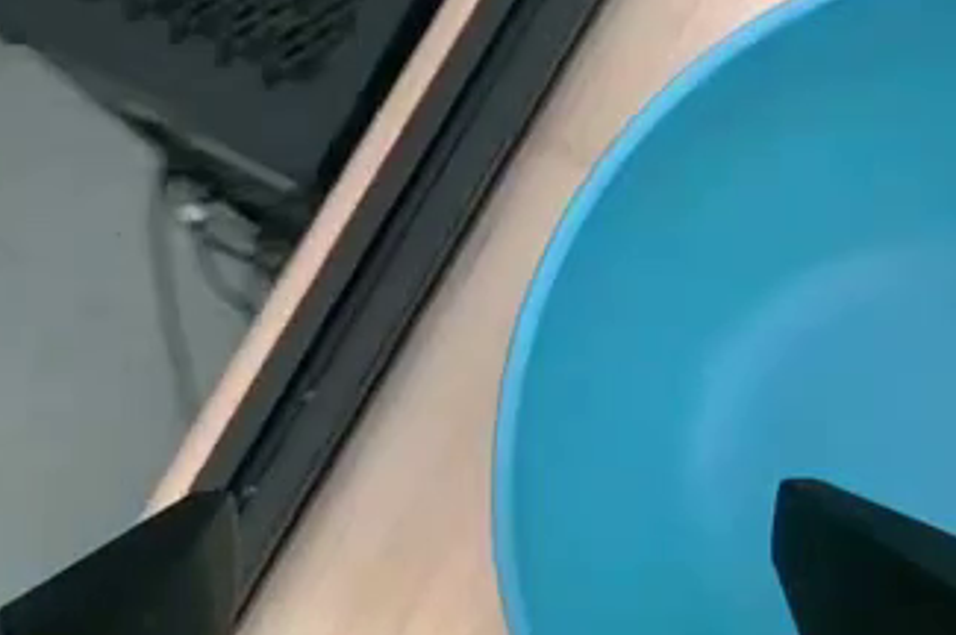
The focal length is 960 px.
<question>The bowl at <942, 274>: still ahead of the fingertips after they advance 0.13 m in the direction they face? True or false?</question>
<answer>False.</answer>
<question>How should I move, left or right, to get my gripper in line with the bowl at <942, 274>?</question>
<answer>right</answer>
